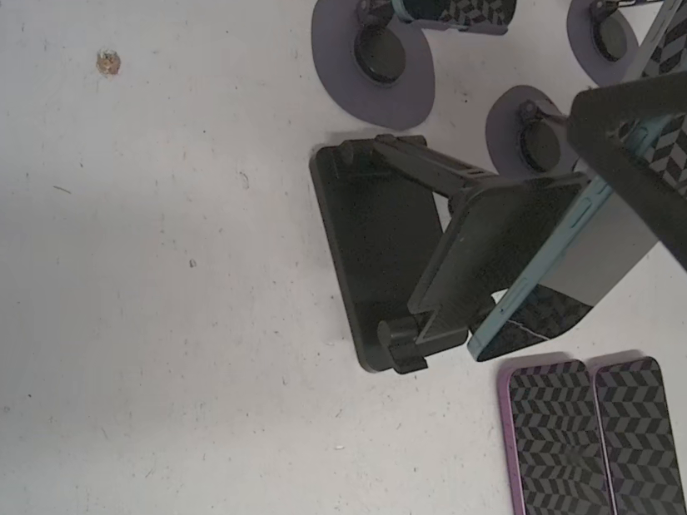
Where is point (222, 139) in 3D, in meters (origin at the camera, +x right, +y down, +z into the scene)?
(-0.058, -0.053, 0.282)

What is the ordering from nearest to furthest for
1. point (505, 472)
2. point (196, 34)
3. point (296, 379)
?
point (296, 379) → point (196, 34) → point (505, 472)

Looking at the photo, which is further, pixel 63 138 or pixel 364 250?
pixel 364 250

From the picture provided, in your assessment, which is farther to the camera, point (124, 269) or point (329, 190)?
point (329, 190)

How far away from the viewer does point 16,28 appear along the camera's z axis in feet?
0.823

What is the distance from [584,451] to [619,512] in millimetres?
45

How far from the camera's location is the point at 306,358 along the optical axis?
0.898ft

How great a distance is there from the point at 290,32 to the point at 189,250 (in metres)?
0.132

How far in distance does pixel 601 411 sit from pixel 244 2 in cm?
30.9

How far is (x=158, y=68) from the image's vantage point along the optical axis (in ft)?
0.904

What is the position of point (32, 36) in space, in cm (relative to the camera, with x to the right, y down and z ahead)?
(-13.3, -8.7, 25.3)

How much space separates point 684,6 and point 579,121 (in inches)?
5.97

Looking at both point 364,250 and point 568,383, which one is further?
point 568,383

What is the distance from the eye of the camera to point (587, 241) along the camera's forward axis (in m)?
0.192

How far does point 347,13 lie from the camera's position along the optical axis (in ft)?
1.102

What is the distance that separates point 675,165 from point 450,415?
17.9 cm

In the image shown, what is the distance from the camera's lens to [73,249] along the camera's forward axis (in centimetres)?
23.9

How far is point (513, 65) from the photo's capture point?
396 mm

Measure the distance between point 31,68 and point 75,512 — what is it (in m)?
0.174

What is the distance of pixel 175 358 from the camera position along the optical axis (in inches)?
9.68

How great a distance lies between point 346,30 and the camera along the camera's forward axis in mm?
333

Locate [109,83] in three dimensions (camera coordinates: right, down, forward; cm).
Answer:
(-10.5, -7.2, 26.3)

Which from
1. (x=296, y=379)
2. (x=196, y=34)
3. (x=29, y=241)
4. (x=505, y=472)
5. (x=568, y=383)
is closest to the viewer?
(x=29, y=241)
